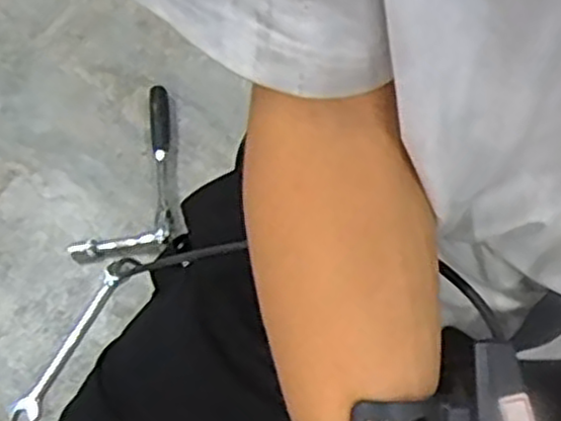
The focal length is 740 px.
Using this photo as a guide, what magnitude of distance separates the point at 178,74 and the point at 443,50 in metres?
0.664

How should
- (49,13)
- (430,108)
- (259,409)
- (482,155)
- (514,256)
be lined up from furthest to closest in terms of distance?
1. (49,13)
2. (259,409)
3. (514,256)
4. (482,155)
5. (430,108)

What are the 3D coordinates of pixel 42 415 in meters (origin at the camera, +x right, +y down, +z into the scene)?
(-0.233, 0.201, 0.727)

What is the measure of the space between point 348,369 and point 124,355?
9.45 inches

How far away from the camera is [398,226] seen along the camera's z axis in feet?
0.918

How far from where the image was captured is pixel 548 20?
0.220 metres

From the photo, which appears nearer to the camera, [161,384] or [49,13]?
[161,384]

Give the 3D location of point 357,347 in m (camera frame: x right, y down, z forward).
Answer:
(0.029, 0.051, 0.269)

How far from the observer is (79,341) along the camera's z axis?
754 mm

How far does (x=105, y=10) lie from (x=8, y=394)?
46.1 centimetres

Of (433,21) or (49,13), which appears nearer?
(433,21)

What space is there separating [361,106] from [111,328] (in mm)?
544

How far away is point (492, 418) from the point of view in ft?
0.926

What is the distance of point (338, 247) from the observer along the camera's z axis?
27.1 cm

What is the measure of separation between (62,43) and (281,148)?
2.284 ft

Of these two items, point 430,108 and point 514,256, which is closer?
point 430,108

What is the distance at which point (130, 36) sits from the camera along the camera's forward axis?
900 mm

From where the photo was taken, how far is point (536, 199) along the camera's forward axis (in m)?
0.327

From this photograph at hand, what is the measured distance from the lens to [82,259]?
788 mm

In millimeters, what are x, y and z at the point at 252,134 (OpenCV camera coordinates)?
(-11, -30, 293)

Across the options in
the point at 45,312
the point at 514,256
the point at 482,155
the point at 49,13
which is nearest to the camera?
the point at 482,155

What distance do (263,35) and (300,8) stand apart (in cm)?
2.2

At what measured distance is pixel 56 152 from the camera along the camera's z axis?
84.0 cm
